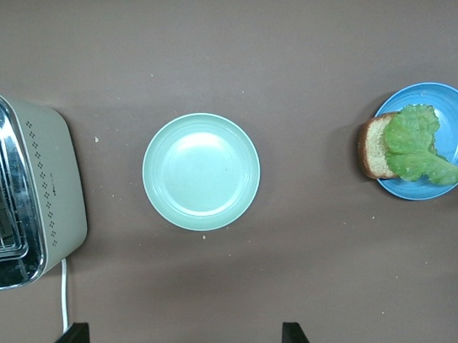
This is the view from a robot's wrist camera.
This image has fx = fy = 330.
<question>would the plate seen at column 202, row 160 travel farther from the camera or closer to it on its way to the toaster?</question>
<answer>Closer</answer>
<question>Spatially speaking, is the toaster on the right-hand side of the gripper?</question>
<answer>No</answer>
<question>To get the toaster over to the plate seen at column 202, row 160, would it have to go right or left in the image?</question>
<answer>Right</answer>
